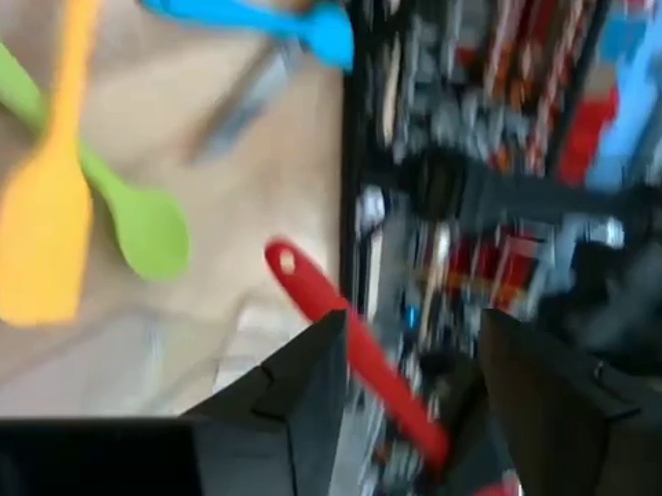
Does the TCP fall short of the green spoon at pixel (x=148, y=214) after 30 cm along its heading? Answer yes or no. -> no
The orange spatula at pixel (x=43, y=208) closer than 40 cm to the fingertips? Answer yes or no. -> yes
How far do the fingertips need to slide left or right to match up with the green spoon at pixel (x=148, y=214) (cm)? Roughly is fine. -> left 12 cm
